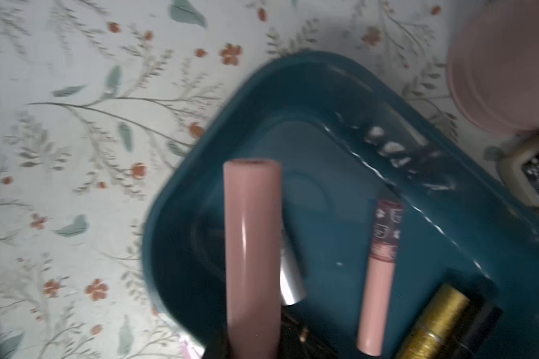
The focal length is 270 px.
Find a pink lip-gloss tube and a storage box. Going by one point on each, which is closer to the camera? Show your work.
Pink lip-gloss tube: at (251, 266), depth ≈ 7.5 cm
Storage box: at (322, 142), depth ≈ 20.2 cm
Depths: 7.5 < 20.2
Closer: pink lip-gloss tube
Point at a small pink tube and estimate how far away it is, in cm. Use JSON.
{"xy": [379, 295], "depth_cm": 18.9}
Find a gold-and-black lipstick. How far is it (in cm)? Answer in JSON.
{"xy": [438, 336], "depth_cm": 18.7}
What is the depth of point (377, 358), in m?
0.204
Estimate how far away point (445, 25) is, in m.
0.202
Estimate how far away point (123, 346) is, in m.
0.211
